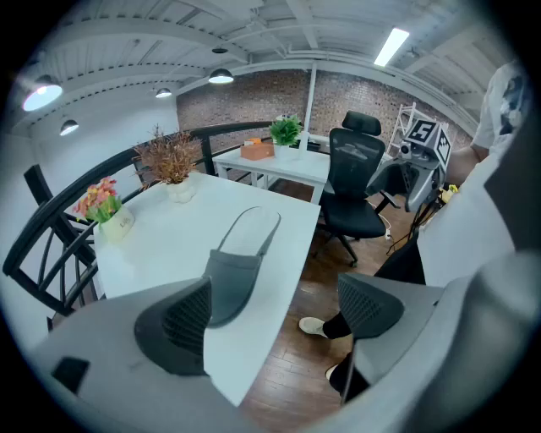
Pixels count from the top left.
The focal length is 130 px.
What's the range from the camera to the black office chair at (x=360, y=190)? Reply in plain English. Around 107.0cm.
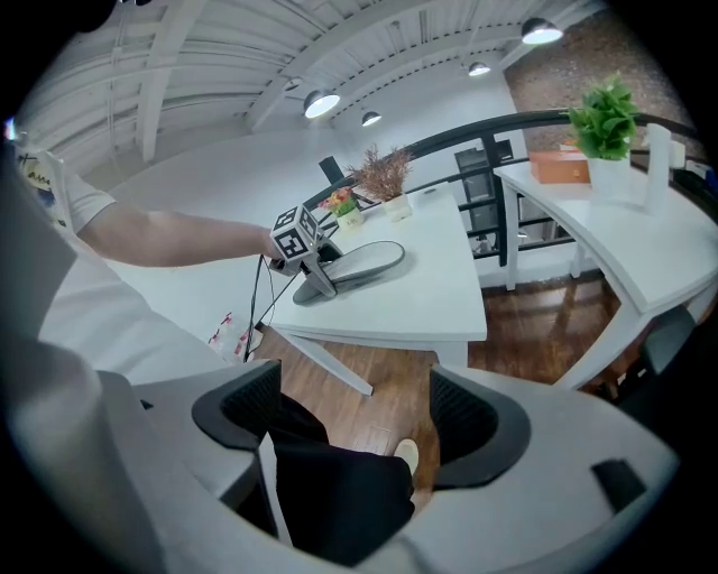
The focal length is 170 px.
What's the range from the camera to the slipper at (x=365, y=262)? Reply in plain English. Around 36.4cm.
